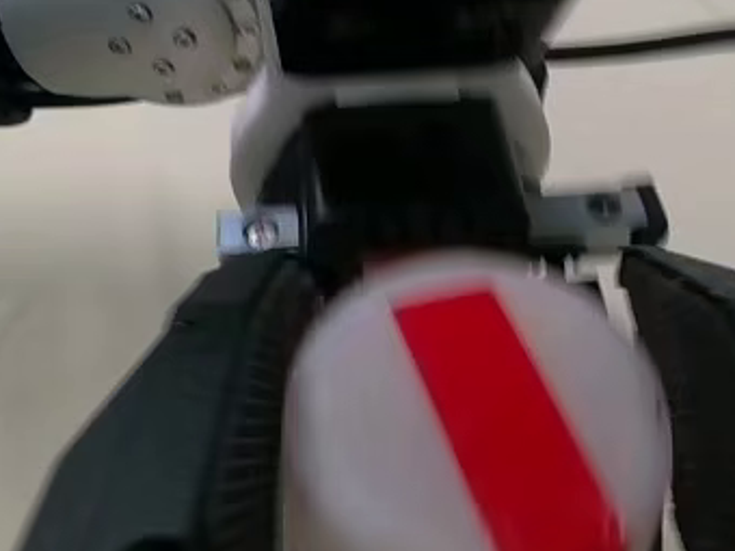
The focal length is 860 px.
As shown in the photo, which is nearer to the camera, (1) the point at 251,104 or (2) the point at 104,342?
(1) the point at 251,104

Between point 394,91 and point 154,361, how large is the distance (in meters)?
0.079

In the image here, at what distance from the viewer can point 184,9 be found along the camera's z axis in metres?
0.201

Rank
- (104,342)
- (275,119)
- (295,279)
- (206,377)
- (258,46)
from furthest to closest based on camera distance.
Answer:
(104,342) > (258,46) > (275,119) > (295,279) > (206,377)

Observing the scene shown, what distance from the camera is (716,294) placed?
7.8 centimetres

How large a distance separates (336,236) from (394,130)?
0.021 metres

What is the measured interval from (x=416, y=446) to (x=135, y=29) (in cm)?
16.1

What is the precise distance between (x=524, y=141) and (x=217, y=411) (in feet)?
0.335

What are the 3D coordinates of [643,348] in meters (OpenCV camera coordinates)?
(0.029, 0.008, 0.092)

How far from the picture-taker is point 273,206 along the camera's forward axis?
0.152m

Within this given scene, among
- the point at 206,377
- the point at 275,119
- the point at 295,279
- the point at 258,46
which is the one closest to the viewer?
the point at 206,377

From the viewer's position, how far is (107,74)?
219 mm

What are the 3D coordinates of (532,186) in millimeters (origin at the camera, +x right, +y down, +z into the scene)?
(29, -16, 150)

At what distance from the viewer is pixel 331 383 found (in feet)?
0.274

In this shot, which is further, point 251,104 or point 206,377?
point 251,104

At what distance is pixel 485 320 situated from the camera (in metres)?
0.087

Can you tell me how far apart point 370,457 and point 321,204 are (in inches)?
2.47

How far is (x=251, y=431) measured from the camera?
0.235 ft

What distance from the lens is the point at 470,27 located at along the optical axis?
114 mm

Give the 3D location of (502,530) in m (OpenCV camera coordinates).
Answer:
(0.012, 0.022, 0.075)

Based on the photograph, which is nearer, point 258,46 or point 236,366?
point 236,366

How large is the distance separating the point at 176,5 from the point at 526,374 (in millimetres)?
152

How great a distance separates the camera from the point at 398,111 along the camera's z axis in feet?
0.461
